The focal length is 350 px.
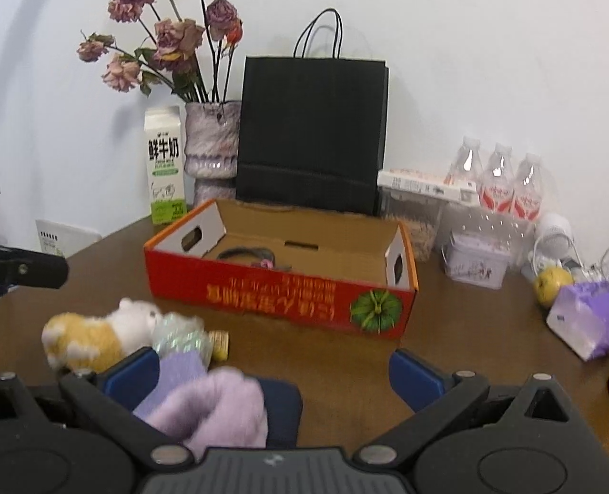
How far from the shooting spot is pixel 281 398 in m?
0.27

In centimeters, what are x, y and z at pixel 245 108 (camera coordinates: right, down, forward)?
(-10.1, -24.6, 59.0)

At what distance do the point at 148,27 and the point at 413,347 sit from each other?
0.87 m

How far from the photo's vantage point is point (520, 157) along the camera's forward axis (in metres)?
0.56

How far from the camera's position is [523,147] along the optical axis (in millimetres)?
550

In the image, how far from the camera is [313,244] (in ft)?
1.99

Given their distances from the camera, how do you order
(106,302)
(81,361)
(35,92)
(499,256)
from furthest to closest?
(35,92), (499,256), (106,302), (81,361)

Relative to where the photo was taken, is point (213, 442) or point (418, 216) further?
point (418, 216)

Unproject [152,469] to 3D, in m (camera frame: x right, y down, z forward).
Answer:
(-0.026, 0.038, 0.048)

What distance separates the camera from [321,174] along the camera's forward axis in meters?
0.58

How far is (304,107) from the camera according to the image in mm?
556

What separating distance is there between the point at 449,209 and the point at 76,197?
107.0cm

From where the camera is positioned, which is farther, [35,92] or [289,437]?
[35,92]

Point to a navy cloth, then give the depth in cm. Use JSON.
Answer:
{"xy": [281, 410], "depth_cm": 25.4}

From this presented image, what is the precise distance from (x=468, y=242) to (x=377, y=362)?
291 mm

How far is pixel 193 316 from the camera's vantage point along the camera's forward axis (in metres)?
0.41

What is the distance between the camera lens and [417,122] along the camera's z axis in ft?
1.99

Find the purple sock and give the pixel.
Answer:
[179,374]

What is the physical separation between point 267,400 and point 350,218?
37.1 centimetres
